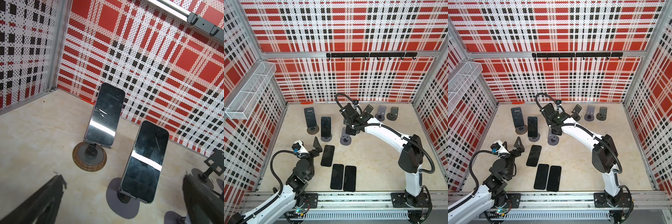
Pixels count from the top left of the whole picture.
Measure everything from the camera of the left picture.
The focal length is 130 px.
Which one is farther, camera-wise: the wood-rimmed stand located at <94, 164> or the glossy phone located at <144, 163>?
=> Farther: the wood-rimmed stand
Checking: how far is the point at <197, 30> from my camera right now? Use inches. Roughly is fine.
=> That's 18 inches.
What is the depth value of the point at <117, 64>? Use inches. Roughly is fine.
=> Depth: 23 inches.
